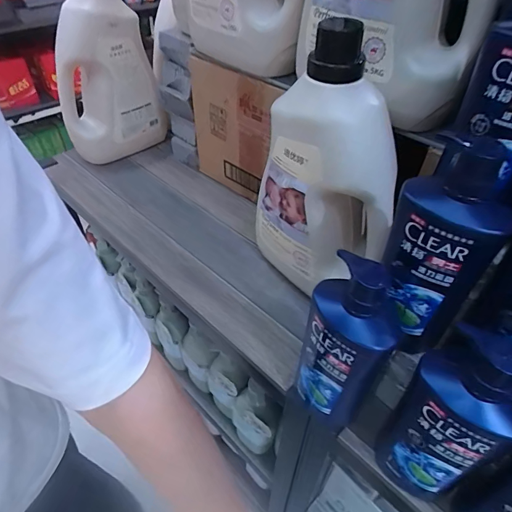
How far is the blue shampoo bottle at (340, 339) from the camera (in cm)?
38.9
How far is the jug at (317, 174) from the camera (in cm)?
48.4
